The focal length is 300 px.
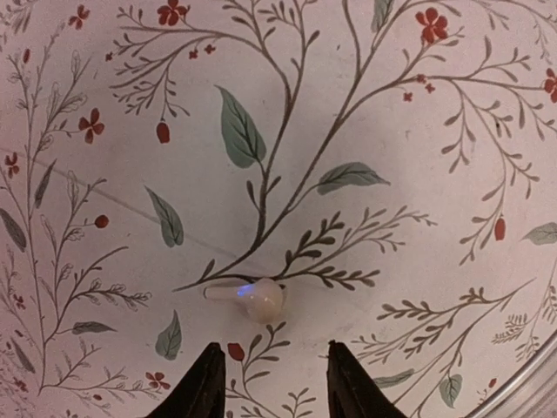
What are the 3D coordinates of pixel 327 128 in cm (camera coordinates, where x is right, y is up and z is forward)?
(1.9, 2.7, 10.3)

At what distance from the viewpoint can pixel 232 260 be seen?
0.116 metres

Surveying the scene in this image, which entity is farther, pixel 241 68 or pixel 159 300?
pixel 159 300

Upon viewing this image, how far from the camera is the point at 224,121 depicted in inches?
4.13

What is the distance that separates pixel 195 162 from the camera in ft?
0.357

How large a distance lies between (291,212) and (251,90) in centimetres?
4.7

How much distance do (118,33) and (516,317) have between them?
0.237 m

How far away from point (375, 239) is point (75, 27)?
16.3cm

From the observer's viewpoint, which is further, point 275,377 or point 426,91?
point 275,377

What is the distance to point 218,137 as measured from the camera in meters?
0.106

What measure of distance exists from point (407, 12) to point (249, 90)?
7.0cm

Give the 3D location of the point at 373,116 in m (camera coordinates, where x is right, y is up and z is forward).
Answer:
(0.036, 0.032, 0.102)

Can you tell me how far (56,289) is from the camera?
0.127 metres

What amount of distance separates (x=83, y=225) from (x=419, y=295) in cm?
15.4

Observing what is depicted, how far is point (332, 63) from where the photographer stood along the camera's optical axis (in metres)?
0.098

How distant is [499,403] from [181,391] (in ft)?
0.679

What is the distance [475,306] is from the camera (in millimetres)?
115

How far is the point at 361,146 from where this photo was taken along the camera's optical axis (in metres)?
0.104

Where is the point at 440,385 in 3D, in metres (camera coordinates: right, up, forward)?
(0.091, -0.099, 0.126)

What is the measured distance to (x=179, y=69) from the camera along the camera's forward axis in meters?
0.102

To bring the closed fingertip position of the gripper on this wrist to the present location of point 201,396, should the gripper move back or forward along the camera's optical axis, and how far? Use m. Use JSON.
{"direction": "back", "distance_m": 0.030}

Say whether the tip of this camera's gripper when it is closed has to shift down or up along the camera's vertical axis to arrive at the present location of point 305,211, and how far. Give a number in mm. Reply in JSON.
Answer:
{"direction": "up", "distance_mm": 49}

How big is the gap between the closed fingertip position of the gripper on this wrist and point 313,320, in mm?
31

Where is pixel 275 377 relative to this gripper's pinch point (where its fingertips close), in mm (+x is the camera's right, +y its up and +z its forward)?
(-1, -32, 34)

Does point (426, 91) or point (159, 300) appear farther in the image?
point (159, 300)
